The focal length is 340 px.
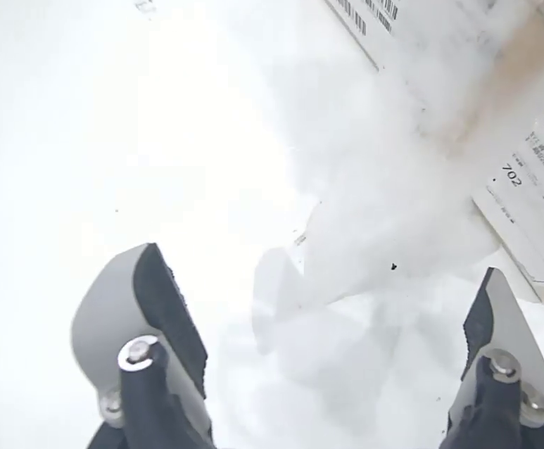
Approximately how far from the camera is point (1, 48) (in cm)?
23.6

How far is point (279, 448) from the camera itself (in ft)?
0.594

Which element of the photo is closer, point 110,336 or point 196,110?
point 110,336

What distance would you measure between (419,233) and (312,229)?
0.195 feet

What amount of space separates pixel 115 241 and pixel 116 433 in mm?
147

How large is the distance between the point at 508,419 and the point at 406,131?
0.149 meters

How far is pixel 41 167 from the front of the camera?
0.223 m

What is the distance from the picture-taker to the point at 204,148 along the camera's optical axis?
0.204m

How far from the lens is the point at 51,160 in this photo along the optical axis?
0.730ft

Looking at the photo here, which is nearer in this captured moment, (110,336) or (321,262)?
(110,336)

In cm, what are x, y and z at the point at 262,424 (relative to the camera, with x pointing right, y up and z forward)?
(-0.7, -11.4, 18.4)

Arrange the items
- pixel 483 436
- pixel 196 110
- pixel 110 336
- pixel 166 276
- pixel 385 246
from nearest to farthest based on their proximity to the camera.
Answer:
pixel 483 436, pixel 110 336, pixel 166 276, pixel 385 246, pixel 196 110

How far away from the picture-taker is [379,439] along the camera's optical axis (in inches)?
6.71

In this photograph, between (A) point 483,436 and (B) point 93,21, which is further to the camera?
(B) point 93,21

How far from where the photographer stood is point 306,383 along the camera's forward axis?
0.595 ft

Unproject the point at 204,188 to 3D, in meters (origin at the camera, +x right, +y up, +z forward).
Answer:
(-0.038, 0.020, 0.202)

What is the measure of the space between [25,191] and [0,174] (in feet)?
0.070

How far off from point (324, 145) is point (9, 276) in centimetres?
20.6

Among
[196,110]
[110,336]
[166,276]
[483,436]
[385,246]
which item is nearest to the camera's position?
[483,436]

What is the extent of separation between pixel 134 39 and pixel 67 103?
0.055 m

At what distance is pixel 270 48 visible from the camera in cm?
20.1

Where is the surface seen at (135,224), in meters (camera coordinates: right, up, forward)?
(-0.078, 0.000, 0.209)

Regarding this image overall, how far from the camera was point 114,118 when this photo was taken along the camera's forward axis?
0.710 feet
